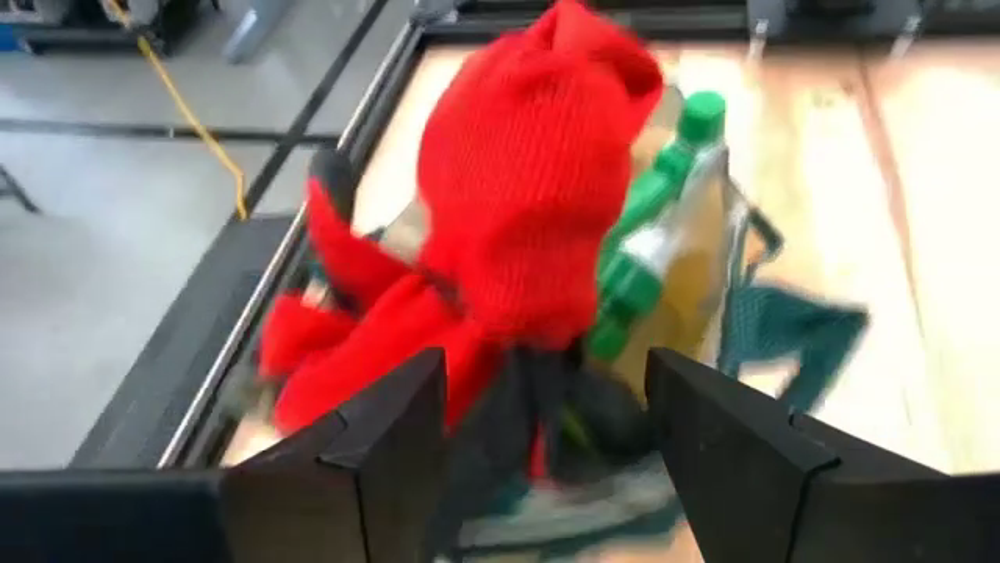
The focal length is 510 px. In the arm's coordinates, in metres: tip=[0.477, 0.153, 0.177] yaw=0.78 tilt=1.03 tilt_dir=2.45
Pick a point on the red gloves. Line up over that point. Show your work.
Red gloves: at (532, 205)
Where the gripper would land: (554, 392)
Gap right in the picture ≈ 0.000 m
Gap up in the picture ≈ 0.025 m
Picture right, in the arm's axes = (cos(yaw), sin(yaw)) = (cos(0.78), sin(0.78)) = (0.711, 0.703)
Picture up, in the arm's axes = (-sin(yaw), cos(yaw)) = (-0.703, 0.711)
Move = gap right * picture right + gap up * picture up = 0.000 * (0.711, 0.703) + 0.025 * (-0.703, 0.711) = (-0.018, 0.018) m
New position = tip + move = (0.477, 0.153) + (-0.018, 0.018) = (0.459, 0.171) m
Distance to move = sqrt((-0.018)^2 + 0.018^2) = 0.025 m
Already lined up (within 0.02 m)? 0.025 >= 0.02, so no
